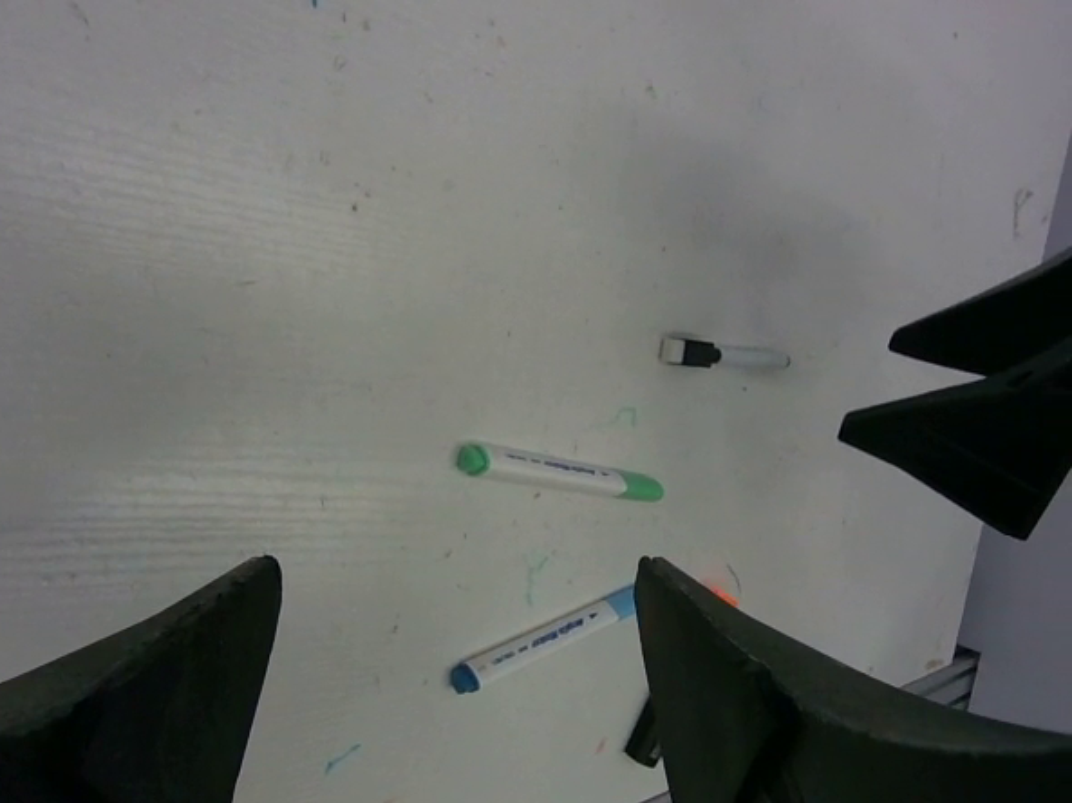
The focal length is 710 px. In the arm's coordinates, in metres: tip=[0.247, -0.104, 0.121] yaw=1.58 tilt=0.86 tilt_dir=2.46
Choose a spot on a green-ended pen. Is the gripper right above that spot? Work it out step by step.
Green-ended pen: pixel (479, 460)
Going straight down, the gripper lands at: (272, 451)
Offset right in the image ≈ 0.081 m
Offset up in the image ≈ -0.014 m
Image right, in the arm's axes = (cos(yaw), sin(yaw)) = (cos(1.58), sin(1.58)) = (-0.009, 1.000)
Image up, in the arm's axes = (-sin(yaw), cos(yaw)) = (-1.000, -0.009)
Move = offset right × image right + offset up × image up = 0.081 × (-0.009, 1.000) + (-0.014) × (-1.000, -0.009) = (0.013, 0.081) m
New position = tip + move = (0.247, -0.104) + (0.013, 0.081) = (0.260, -0.023) m
Length of the move = √(0.013² + 0.081²) = 0.082 m
Lined up (within 0.02 m)? 0.082 ≥ 0.02, so no
